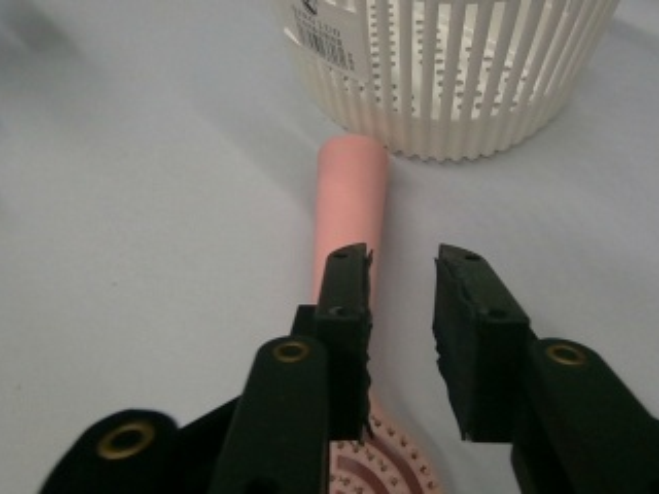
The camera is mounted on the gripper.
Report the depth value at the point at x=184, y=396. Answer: Around 0.172 m
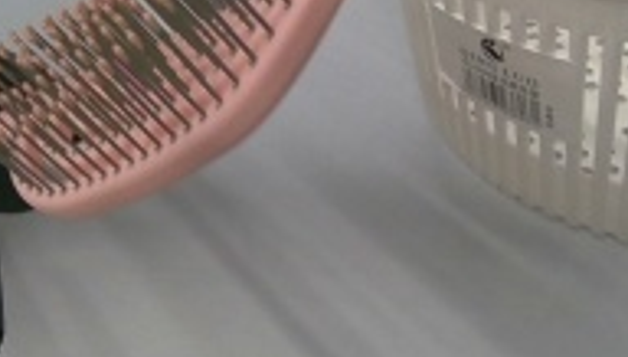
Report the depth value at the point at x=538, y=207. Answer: Around 0.237 m
